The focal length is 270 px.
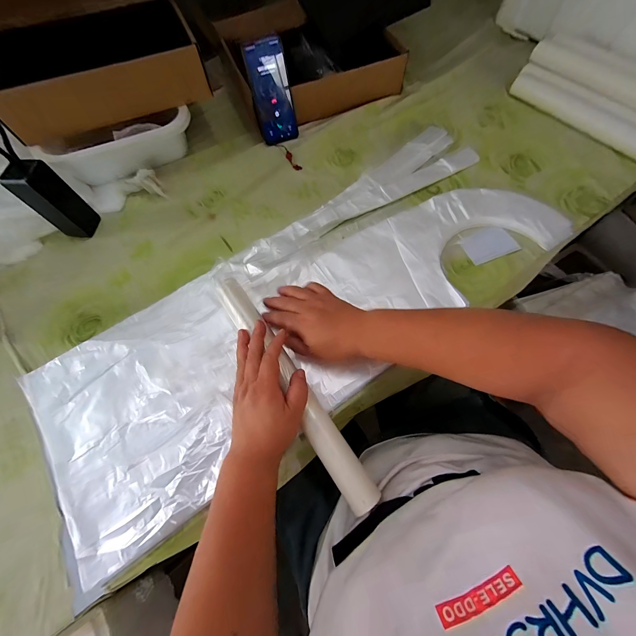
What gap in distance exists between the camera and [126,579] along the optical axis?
0.342 meters

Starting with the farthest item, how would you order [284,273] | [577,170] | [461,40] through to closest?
[461,40] > [577,170] > [284,273]

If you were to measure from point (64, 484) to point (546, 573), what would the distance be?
0.510 meters

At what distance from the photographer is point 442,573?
20.4 cm

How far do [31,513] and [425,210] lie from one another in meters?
0.735

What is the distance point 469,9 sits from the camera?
2.338ft

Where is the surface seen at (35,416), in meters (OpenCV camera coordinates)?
(-0.400, 0.139, 0.389)

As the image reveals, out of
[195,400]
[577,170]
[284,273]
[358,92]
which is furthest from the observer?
[358,92]

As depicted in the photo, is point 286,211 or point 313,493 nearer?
point 313,493

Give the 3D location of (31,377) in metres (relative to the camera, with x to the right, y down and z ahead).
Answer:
(-0.427, 0.089, 0.409)

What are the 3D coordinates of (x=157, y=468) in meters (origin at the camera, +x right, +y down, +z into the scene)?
(-0.211, 0.197, 0.360)

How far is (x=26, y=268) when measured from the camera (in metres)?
0.494

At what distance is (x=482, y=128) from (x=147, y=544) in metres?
0.926

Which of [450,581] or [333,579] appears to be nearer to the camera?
[450,581]

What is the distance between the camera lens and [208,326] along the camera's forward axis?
1.423 ft

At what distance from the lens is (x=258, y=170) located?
59.0cm

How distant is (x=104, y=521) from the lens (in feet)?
1.118

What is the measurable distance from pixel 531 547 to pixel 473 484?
0.072 meters

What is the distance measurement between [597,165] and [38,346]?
1058mm

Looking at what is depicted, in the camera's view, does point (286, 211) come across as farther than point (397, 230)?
Yes

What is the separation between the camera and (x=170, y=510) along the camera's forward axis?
33.8cm

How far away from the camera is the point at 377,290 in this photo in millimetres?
446

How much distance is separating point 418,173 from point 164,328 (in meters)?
0.556
